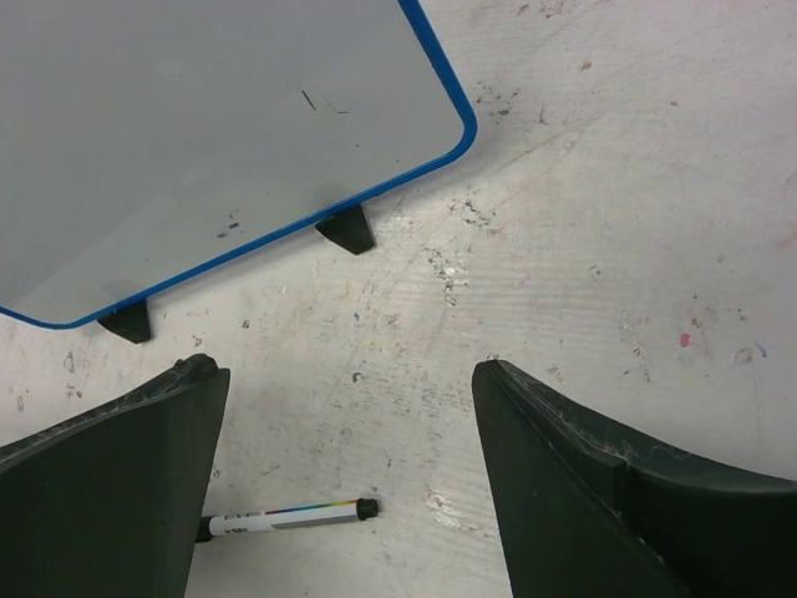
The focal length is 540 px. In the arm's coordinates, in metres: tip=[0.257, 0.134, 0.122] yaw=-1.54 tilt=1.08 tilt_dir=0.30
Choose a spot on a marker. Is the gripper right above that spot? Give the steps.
Marker: at (356, 510)
Spot straight below the gripper: (465, 369)
Offset right in the picture ≈ -0.055 m
Offset up in the picture ≈ -0.068 m
Picture right, in the arm's axes = (cos(yaw), sin(yaw)) = (cos(-1.54), sin(-1.54)) = (0.031, -1.000)
Picture up, in the arm's axes = (-sin(yaw), cos(yaw)) = (1.000, 0.031)
Move = offset right × picture right + offset up × picture up = -0.055 × (0.031, -1.000) + (-0.068) × (1.000, 0.031) = (-0.070, 0.053) m
Target = tip + move = (0.257, 0.134) + (-0.070, 0.053) = (0.187, 0.187) m
Distance to move = √((-0.070)² + 0.053²) = 0.088 m
Lined up (within 0.02 m)? 0.088 ≥ 0.02, so no
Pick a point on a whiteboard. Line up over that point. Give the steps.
Whiteboard: at (89, 142)
Spot straight below the gripper: (465, 369)
Offset right in the picture ≈ -0.127 m
Offset up in the picture ≈ 0.094 m
Picture right, in the arm's axes = (cos(yaw), sin(yaw)) = (cos(-1.54), sin(-1.54)) = (0.031, -1.000)
Picture up, in the arm's axes = (-sin(yaw), cos(yaw)) = (1.000, 0.031)
Move = offset right × picture right + offset up × picture up = -0.127 × (0.031, -1.000) + 0.094 × (1.000, 0.031) = (0.090, 0.130) m
Target = tip + move = (0.257, 0.134) + (0.090, 0.130) = (0.347, 0.264) m
Distance to move = √(0.090² + 0.130²) = 0.158 m
Lined up already (within 0.02 m)? 0.158 ≥ 0.02, so no
